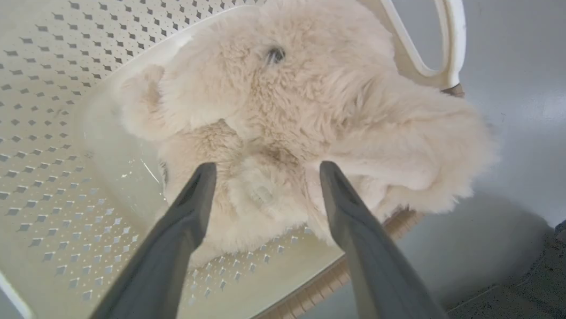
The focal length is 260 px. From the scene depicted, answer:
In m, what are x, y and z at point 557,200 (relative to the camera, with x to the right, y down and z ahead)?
(0.420, 0.064, 0.396)

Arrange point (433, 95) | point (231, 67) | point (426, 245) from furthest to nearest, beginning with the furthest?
point (426, 245)
point (231, 67)
point (433, 95)

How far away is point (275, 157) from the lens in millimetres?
159

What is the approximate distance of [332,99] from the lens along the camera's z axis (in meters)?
0.145

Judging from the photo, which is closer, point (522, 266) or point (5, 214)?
point (5, 214)

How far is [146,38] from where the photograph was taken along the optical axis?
24.5 cm

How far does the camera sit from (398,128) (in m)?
0.130

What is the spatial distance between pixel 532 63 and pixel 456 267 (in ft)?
1.008

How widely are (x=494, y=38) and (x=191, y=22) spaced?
1.265ft

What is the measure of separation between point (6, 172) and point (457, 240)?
49.3cm

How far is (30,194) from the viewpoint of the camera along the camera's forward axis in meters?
0.170

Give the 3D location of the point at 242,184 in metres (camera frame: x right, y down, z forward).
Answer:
(-0.025, 0.015, 0.160)

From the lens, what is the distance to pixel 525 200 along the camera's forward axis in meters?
0.387

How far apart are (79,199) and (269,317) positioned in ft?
0.601

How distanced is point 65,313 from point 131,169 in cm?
15.1

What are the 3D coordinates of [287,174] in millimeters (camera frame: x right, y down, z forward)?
(2, 9, 154)

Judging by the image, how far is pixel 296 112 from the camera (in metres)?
0.150

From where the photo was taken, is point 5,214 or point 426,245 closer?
point 5,214

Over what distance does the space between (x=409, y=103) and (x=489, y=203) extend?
1.147ft

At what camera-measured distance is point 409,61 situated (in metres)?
0.190

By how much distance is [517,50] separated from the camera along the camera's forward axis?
35.2cm

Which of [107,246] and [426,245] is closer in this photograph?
[107,246]

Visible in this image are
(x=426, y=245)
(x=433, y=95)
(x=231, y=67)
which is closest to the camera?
(x=433, y=95)
